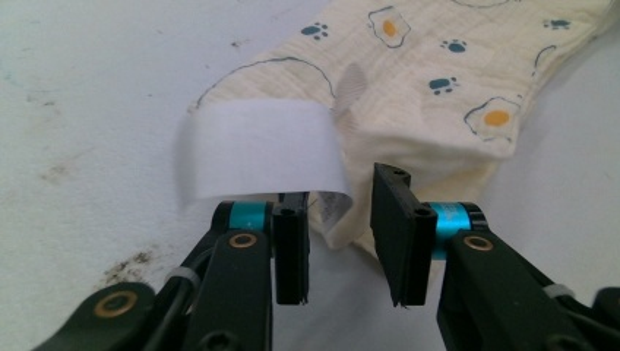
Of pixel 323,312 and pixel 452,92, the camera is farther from pixel 452,92.
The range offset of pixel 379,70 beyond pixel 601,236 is 4.2 cm.
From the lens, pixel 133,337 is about 4.9 cm away.
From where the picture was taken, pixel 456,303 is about 6.9 cm away.
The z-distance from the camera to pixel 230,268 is 6.2 cm.
